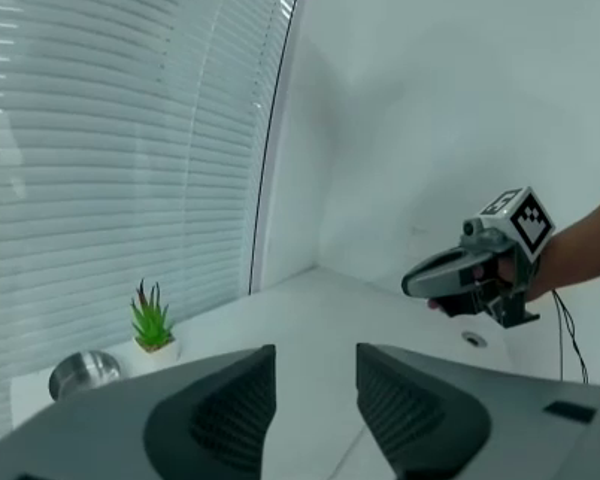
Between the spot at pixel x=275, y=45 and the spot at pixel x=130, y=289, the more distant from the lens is the spot at pixel x=275, y=45.
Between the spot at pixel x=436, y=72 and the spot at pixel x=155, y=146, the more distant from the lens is the spot at pixel x=436, y=72.
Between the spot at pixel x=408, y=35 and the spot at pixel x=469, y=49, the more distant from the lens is the spot at pixel x=408, y=35.
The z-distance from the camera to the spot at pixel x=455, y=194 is 505 millimeters.
